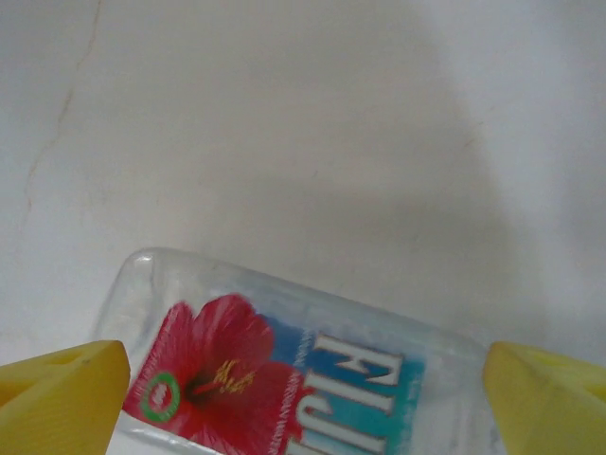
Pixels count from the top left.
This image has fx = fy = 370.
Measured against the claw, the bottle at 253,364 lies left.
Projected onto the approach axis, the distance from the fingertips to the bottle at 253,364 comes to 0.8cm.
